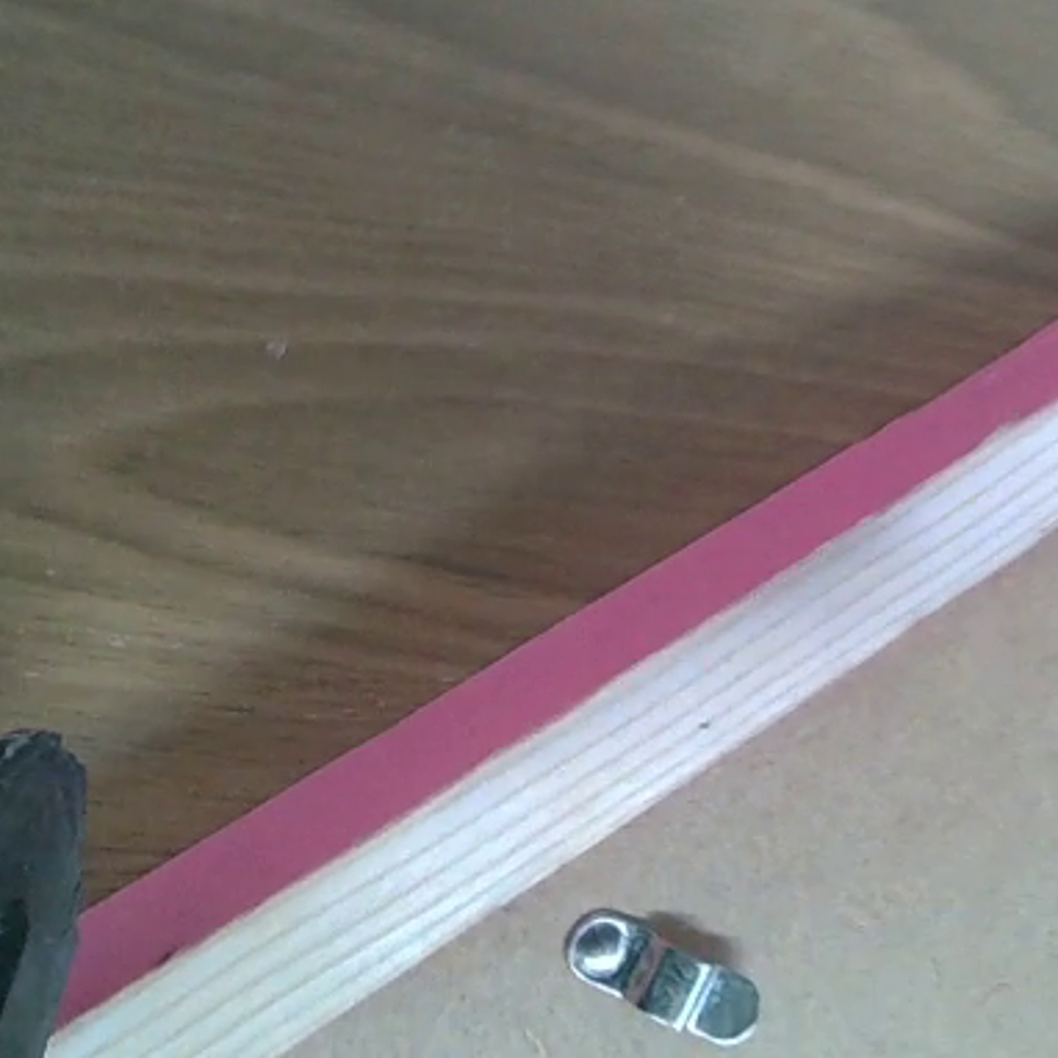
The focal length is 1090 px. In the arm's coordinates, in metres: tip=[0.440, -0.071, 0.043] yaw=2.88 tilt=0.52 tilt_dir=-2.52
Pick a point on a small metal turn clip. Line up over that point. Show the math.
Small metal turn clip: at (660, 979)
Where the gripper would land: (514, 723)
Gap right in the image ~ 0.022 m
Gap up in the image ~ -0.039 m
Image right, in the arm's axes = (cos(yaw), sin(yaw)) = (cos(2.88), sin(2.88)) = (-0.966, 0.259)
Image up, in the arm's axes = (-sin(yaw), cos(yaw)) = (-0.259, -0.966)
Move = gap right * image right + gap up * image up = 0.022 * (-0.966, 0.259) + (-0.039) * (-0.259, -0.966) = (-0.011, 0.043) m
Goal = tip + move = (0.440, -0.071) + (-0.011, 0.043) = (0.429, -0.028) m
Distance to move = sqrt((-0.011)**2 + 0.043**2) = 0.044 m
Lined up before moving (within 0.02 m)? 0.044 >= 0.02, so no
